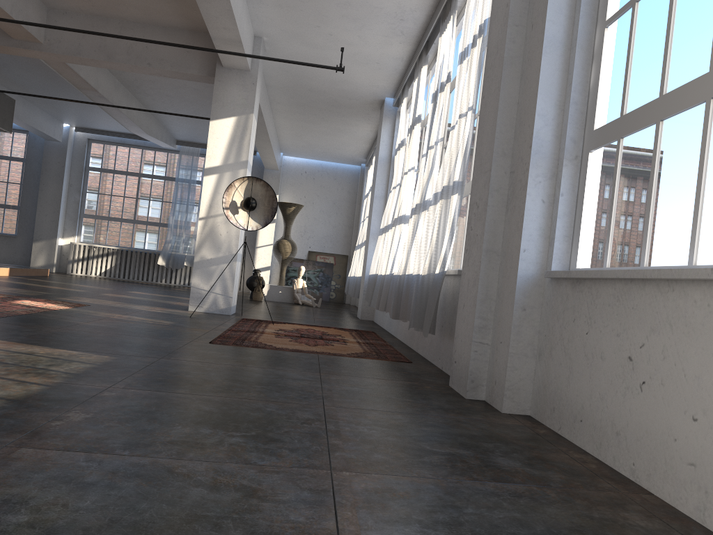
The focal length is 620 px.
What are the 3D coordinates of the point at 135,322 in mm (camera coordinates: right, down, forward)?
(-2541, 430, 6336)

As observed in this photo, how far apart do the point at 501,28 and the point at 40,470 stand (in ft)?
12.2

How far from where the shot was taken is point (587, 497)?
7.31 ft

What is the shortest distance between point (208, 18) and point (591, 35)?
16.2ft

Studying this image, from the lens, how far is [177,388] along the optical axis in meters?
3.32

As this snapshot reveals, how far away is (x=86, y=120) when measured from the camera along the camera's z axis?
1564cm

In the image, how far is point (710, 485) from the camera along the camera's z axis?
205 cm

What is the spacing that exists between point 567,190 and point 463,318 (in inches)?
46.2

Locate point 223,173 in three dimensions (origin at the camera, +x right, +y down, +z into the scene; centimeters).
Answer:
(-225, -152, 871)

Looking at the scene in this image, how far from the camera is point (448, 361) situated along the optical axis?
511cm

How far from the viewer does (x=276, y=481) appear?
6.65ft

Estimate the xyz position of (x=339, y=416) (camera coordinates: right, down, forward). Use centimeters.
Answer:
(-22, 68, 309)

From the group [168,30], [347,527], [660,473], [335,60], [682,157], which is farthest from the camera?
[335,60]

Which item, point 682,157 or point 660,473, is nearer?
point 660,473

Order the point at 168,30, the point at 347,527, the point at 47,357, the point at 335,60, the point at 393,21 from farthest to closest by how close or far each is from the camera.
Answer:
the point at 335,60 > the point at 168,30 > the point at 393,21 > the point at 47,357 > the point at 347,527

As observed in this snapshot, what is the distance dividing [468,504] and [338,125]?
1209 centimetres

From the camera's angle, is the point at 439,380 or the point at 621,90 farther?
the point at 439,380

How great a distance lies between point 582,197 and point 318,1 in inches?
204

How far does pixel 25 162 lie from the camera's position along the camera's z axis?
16776 mm

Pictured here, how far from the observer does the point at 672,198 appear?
2.65 m

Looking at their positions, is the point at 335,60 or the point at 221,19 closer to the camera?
the point at 221,19

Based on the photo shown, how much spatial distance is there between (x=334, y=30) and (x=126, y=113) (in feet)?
20.4

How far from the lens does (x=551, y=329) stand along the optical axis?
138 inches
